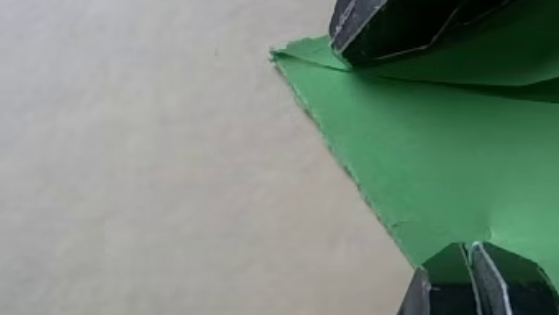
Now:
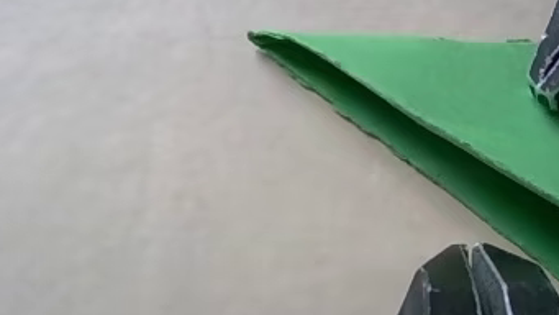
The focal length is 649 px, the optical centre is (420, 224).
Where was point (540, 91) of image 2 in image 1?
moved
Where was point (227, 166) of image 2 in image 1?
[183, 260]
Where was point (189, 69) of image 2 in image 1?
[145, 158]
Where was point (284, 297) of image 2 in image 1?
out of view
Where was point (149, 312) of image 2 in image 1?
out of view
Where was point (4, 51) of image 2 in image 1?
out of view
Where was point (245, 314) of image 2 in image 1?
out of view
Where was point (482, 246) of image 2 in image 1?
on the gripper
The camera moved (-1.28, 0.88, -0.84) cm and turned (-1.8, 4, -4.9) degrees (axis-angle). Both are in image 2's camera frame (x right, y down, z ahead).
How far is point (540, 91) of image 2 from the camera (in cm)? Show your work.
Match in image 1: it moved, so can't triangulate
Depth by eye ≈ 12.0 cm
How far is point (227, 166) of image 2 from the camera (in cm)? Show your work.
Match in image 1: (183, 260)
Lens distortion: small
Corrected for the turn = (183, 260) rotated by (1.8, -4, 4.9) degrees = (129, 217)
Parallax in x = 129 - 227 = -98 px
Pixels from centre = 129 - 420 = -291 px
Depth = (focal length * move right - pixels from centre * move ahead) / parallax = (649 * (-1.28) - (-291) * (-0.84)) / (-98) = (-830.72 - 244.44) / (-98) = -1075.16 / (-98) = 11.0 cm
